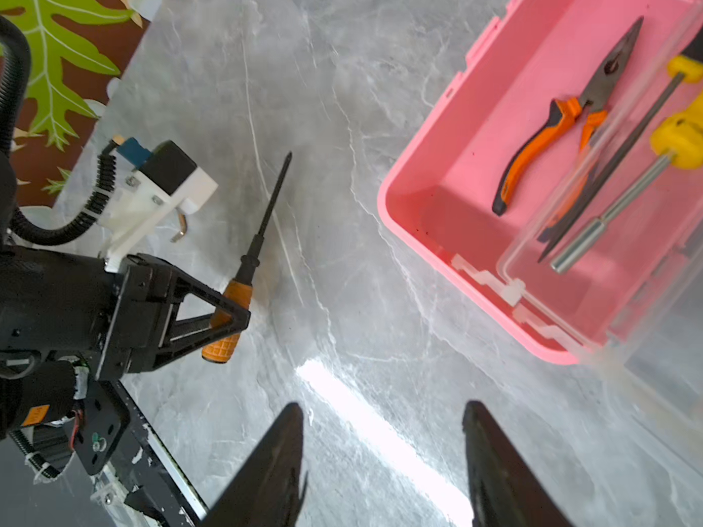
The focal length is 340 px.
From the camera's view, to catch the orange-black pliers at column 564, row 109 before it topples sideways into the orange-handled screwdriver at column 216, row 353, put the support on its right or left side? left
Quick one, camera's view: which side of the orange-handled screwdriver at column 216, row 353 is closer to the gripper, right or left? right
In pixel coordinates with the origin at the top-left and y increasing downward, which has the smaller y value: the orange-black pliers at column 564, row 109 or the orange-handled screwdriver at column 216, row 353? the orange-black pliers
